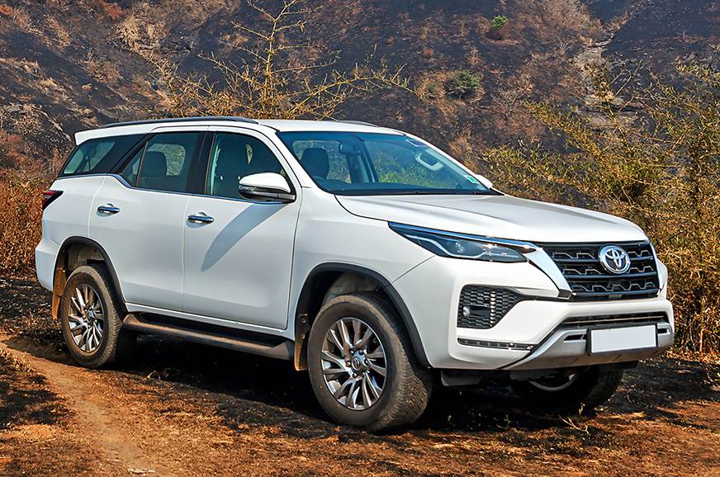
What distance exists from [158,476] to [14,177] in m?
12.7

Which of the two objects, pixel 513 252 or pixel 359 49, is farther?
pixel 359 49

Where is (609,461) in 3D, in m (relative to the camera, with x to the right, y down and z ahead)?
(1.34, 1.20, 5.36)

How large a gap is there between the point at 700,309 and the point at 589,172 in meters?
1.99

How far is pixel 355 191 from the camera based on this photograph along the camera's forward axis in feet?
20.2

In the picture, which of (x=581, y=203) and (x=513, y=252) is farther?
(x=581, y=203)

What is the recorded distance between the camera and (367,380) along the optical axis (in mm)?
5660

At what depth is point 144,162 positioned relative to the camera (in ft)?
24.6

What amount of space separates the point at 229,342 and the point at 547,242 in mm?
2280

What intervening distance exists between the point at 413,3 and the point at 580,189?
126ft

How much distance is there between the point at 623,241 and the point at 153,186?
345cm

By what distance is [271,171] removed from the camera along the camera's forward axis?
651 cm

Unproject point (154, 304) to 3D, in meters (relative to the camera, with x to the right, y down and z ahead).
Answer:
(-1.47, 0.48, 7.14)

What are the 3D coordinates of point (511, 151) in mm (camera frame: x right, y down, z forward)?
(1767, -1016, 11648)

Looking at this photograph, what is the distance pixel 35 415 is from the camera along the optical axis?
5984 mm

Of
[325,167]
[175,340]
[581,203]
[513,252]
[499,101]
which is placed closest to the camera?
[513,252]

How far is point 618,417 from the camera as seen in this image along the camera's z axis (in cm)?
654

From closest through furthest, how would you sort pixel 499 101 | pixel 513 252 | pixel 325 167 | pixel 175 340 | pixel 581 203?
pixel 513 252 < pixel 325 167 < pixel 175 340 < pixel 581 203 < pixel 499 101

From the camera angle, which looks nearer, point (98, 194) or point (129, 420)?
point (129, 420)

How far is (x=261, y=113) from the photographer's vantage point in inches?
516

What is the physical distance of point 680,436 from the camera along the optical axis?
239 inches

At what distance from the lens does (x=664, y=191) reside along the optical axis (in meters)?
10.2

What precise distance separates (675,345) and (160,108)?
111 ft
